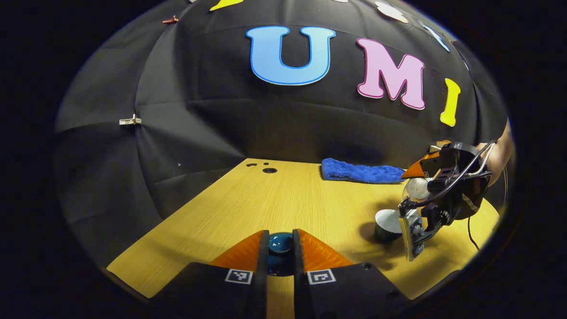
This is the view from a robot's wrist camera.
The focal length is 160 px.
### The blue cloth at pixel (361, 172) or the teacup lid at pixel (279, 242), which one's closer?
teacup lid

### For the log: distance between the wooden table at pixel (281, 197) and the teacup lid at pixel (279, 242) in centimetres? Just the number.
26.2

### Distance of the spot at (351, 141) from camera < 30 cm?
no

### depth from camera for the spot at (163, 209)
(in centimetres) Just the number.
48.7

### Does the open teacup at pixel (386, 224) appear closer to the camera than the wooden table at pixel (281, 197) in this picture?
yes

### What's the distance from my viewpoint to the spot at (297, 138) in centimetres? Just the number.
61.2

